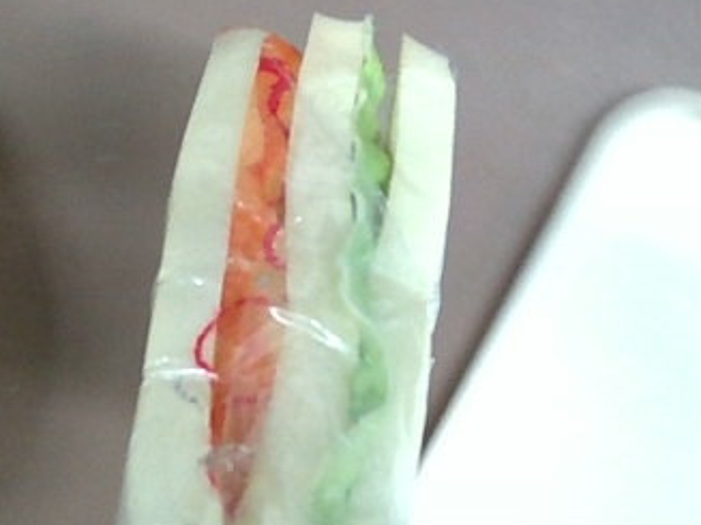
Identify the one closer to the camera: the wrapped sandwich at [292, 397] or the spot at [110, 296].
From the camera's viewpoint, the closer of the wrapped sandwich at [292, 397] and the spot at [110, 296] is the wrapped sandwich at [292, 397].

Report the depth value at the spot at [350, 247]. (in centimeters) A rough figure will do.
Measured from the camera, the spot at [350, 247] is 12 centimeters away.

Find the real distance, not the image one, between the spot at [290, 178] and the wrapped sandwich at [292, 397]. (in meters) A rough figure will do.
Between the spot at [290, 178] and the wrapped sandwich at [292, 397], the distance is 0.03 meters.

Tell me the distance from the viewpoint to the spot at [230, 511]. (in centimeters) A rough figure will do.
From where the picture was taken, the spot at [230, 511] is about 11 centimeters away.

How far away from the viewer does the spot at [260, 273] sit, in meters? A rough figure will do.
The camera sees the spot at [260, 273] at a depth of 0.12 meters.

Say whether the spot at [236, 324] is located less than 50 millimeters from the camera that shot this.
No.

